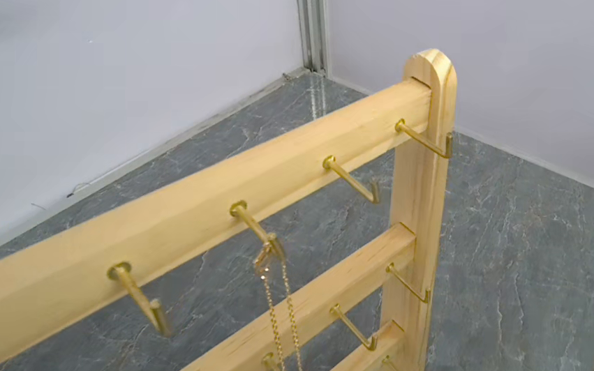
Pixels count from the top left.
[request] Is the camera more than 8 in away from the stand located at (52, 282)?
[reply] no
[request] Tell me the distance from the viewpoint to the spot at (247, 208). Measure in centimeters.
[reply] approx. 18.8 cm
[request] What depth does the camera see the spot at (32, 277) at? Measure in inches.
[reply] approx. 6.4 in
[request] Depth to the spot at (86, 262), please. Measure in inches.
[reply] approx. 6.6 in
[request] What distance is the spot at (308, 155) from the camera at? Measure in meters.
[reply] approx. 0.195 m
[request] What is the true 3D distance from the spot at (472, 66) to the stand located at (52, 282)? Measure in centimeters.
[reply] approx. 63.0 cm
